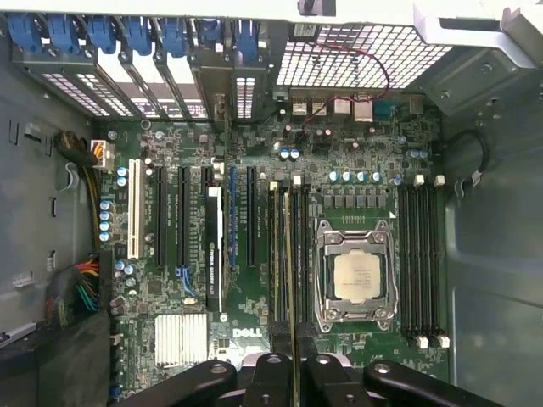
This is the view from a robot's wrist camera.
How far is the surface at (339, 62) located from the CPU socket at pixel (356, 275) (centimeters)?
18.2
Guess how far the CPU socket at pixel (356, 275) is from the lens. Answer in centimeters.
30.7
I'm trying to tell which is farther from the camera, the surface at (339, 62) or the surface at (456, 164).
surface at (456, 164)
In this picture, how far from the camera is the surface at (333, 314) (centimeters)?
30.6
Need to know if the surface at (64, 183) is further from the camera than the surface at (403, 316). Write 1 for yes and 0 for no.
0
